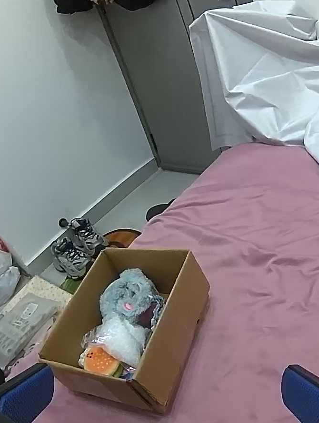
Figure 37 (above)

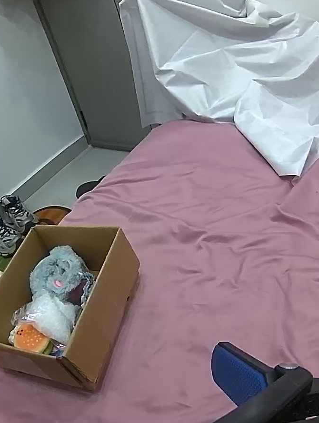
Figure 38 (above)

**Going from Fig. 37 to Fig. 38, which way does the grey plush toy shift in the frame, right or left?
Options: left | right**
left

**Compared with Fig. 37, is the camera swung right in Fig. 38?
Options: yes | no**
yes

